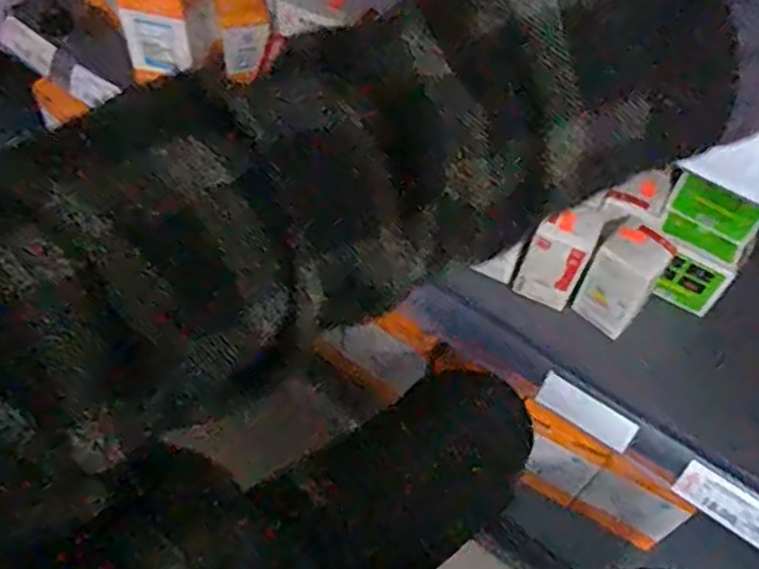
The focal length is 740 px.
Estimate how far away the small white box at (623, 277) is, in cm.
67.0
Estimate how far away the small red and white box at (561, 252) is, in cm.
68.5
